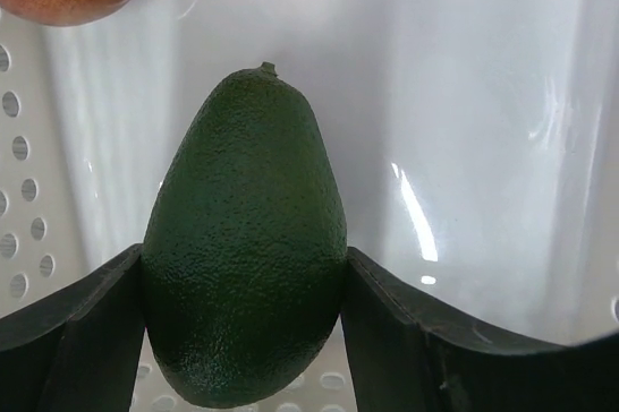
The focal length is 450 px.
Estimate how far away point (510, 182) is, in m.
0.146
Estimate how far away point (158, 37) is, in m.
0.153
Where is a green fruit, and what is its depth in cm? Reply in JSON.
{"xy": [245, 246], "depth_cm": 11.0}
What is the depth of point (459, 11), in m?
0.135
